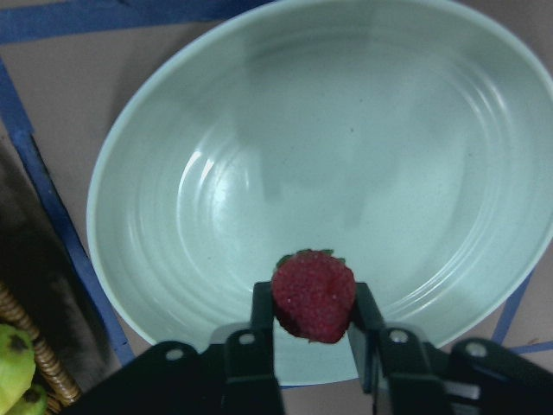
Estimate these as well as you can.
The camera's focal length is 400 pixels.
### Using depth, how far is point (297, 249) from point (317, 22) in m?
I get 0.104 m.

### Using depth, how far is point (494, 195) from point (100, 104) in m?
I get 0.167 m.

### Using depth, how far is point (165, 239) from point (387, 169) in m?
I get 0.099 m.

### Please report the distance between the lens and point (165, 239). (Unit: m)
Estimated at 0.173 m.

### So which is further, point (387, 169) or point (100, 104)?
Point (387, 169) is further away.

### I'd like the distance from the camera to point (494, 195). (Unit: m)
The camera is 0.180 m from point (494, 195).

